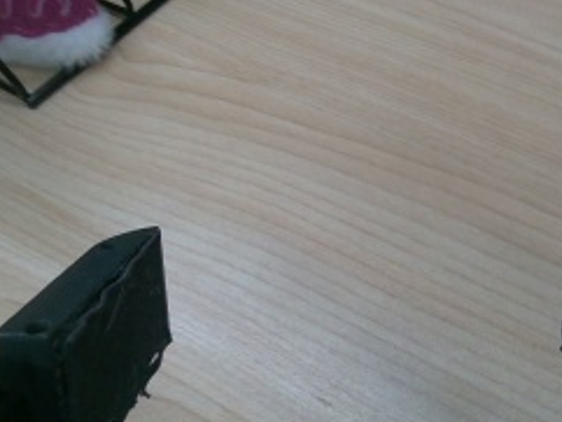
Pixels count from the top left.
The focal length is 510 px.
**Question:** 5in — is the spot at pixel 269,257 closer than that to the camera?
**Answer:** nope

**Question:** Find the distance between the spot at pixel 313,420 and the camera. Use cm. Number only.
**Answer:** 13.8

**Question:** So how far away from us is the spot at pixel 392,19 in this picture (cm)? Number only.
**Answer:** 23.2

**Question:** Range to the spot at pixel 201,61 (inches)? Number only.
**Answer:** 8.9

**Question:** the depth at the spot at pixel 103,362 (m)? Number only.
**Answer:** 0.073

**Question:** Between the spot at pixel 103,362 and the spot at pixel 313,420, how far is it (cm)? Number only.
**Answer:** 8.2

